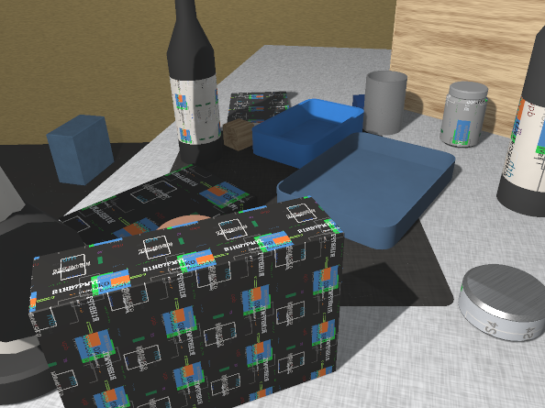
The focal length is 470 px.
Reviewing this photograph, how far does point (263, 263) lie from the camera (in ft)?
1.138

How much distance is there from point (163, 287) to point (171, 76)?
1.666 ft

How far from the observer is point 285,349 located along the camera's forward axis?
15.89 inches

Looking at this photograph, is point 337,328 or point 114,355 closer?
point 114,355

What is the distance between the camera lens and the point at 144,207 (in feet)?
2.195

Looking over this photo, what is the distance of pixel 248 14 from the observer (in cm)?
274.7

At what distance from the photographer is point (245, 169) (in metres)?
0.799

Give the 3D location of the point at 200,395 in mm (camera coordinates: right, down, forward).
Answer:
(-59, 158, 392)

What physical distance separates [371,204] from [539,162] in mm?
225

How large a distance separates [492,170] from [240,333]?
577 millimetres

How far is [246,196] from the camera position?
0.688 metres

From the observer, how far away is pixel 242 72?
50.85 inches

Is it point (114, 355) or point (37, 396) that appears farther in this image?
point (37, 396)

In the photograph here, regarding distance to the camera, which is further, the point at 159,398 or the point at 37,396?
the point at 37,396

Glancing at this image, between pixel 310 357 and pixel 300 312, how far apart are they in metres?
0.059

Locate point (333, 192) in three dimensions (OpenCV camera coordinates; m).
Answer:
(0.093, -0.018, 0.721)

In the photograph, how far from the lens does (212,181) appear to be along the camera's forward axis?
0.731 m

